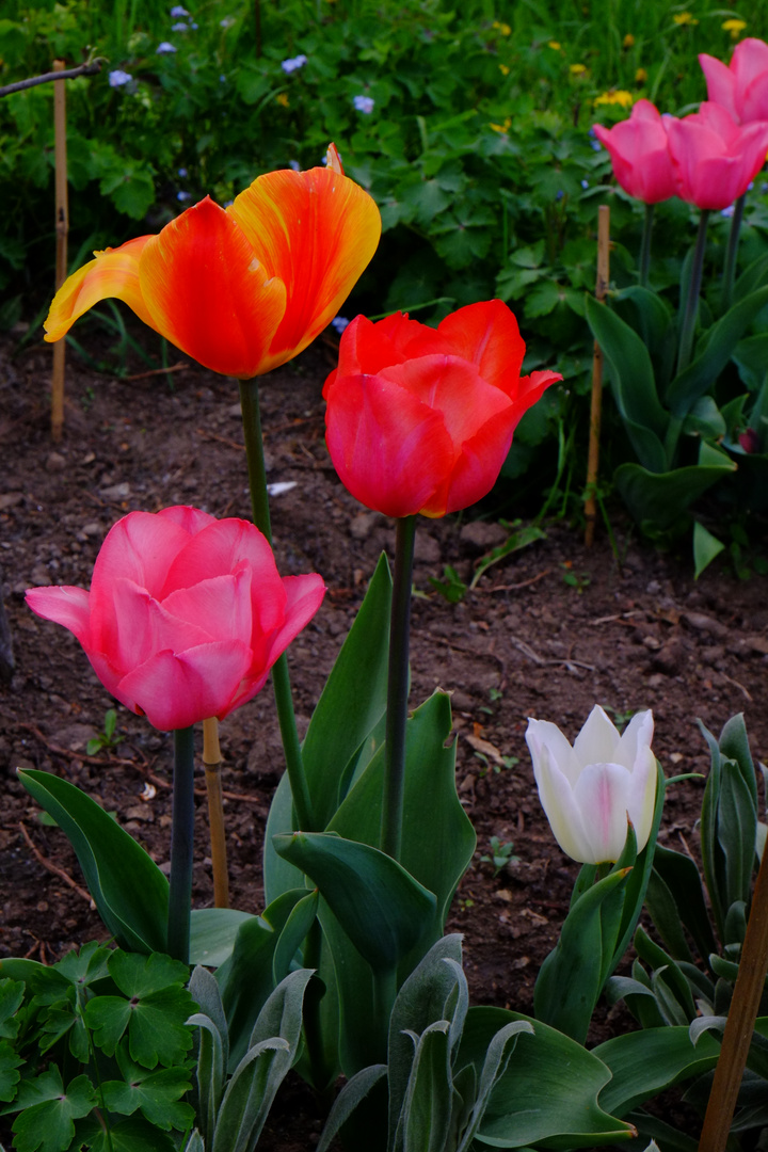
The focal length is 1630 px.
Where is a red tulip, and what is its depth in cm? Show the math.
Position in the image: (241, 270)
Endpoints: (47, 330), (379, 228)
Apparent size = √((379 - 47)² + (330 - 228)²) = 347 px
Real size ≈ 12.0 cm
Distance = focal length · real size / apparent size = 1630 · 12.0 / 347 = 56.4 cm
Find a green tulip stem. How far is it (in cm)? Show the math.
Position in the image: (281, 664)
Endpoints: (246, 380), (302, 830)
Apparent size = √((302 - 246)² + (830 - 380)²) = 453 px
Real size ≈ 17.7 cm
Distance = focal length · real size / apparent size = 1630 · 17.7 / 453 = 63.7 cm
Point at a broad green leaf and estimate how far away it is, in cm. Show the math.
Position in the image: (336, 723)
Endpoints: (267, 900), (388, 564)
Apparent size = √((388 - 267)² + (900 - 564)²) = 357 px
Real size ≈ 15.9 cm
Distance = focal length · real size / apparent size = 1630 · 15.9 / 357 = 72.6 cm
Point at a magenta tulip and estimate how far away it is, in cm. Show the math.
Position in the image: (184, 613)
Endpoints: (33, 610), (319, 606)
Apparent size = √((319 - 33)² + (610 - 606)²) = 286 px
Real size ≈ 9.8 cm
Distance = focal length · real size / apparent size = 1630 · 9.8 / 286 = 55.9 cm
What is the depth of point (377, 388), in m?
0.538
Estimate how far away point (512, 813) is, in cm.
97.6
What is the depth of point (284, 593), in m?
0.568
